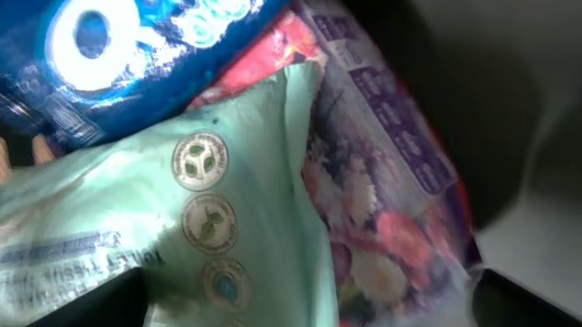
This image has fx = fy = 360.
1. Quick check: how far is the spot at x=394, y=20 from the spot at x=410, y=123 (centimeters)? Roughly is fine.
roughly 5 cm
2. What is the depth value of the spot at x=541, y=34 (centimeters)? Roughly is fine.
roughly 11 cm
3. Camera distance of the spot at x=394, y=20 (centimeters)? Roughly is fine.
roughly 13 cm
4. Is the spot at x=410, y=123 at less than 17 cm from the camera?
yes
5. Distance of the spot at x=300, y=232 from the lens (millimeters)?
roughly 87 mm
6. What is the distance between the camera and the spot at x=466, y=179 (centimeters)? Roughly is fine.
roughly 13 cm
